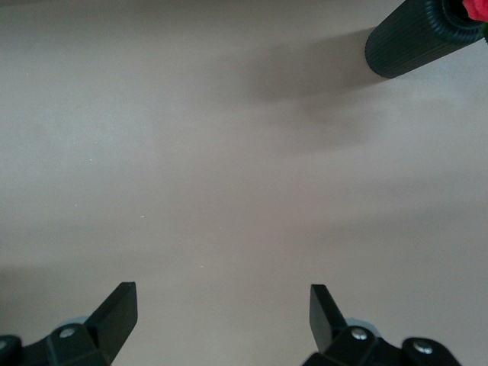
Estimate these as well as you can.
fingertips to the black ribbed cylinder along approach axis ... 8.9 in.
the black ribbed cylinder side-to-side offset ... 9.3 in right.
